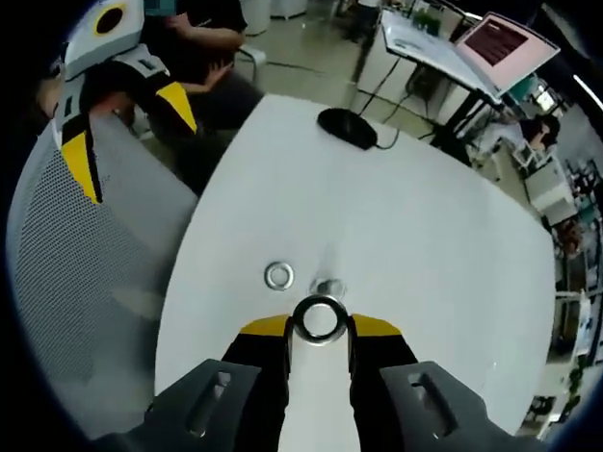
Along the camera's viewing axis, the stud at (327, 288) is 0.186 m out.
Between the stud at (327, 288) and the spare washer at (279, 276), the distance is 0.077 m.
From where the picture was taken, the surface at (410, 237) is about 0.278 m away.
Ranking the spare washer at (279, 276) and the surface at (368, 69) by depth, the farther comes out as the surface at (368, 69).
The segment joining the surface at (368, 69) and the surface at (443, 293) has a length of 2.046 m.
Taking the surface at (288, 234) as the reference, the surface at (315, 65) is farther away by 1.510 m.
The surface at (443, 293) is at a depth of 0.251 m.
